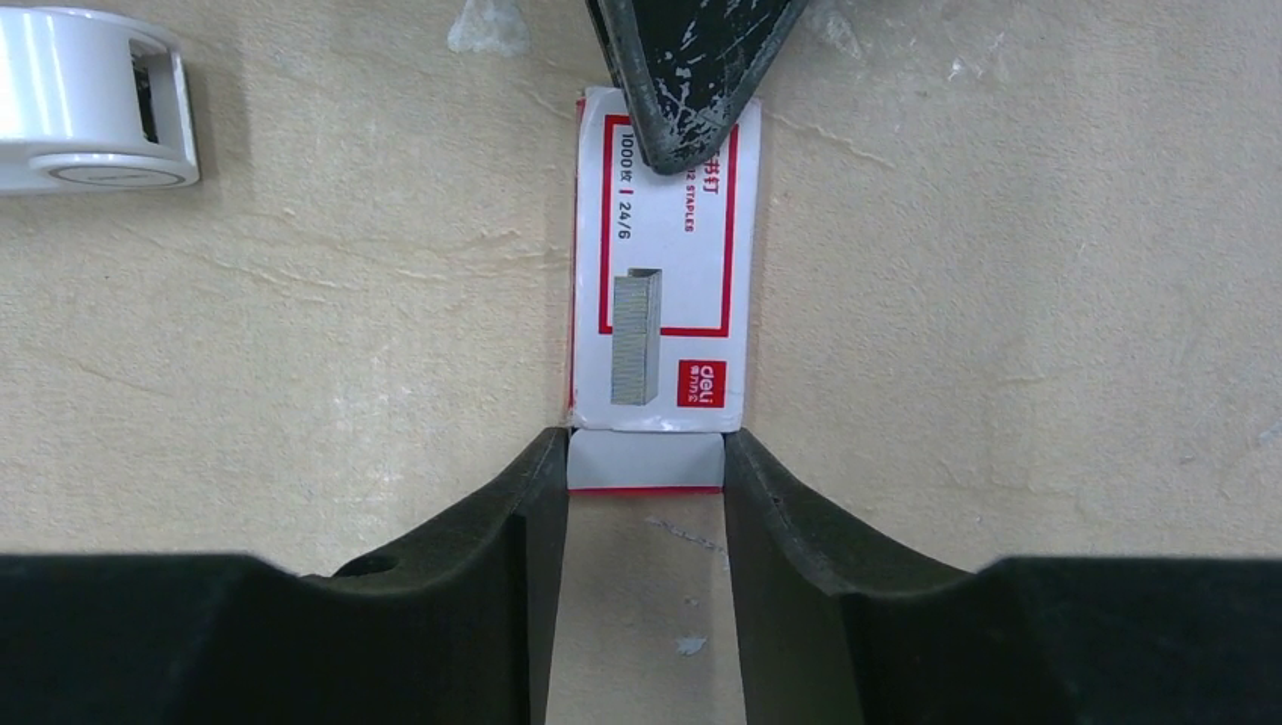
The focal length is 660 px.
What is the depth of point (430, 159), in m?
0.14
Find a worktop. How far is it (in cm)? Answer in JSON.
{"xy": [984, 302], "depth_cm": 15.6}
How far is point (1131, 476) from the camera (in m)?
0.16
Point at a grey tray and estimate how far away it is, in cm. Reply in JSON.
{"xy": [644, 464], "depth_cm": 14.5}
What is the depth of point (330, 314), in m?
0.15
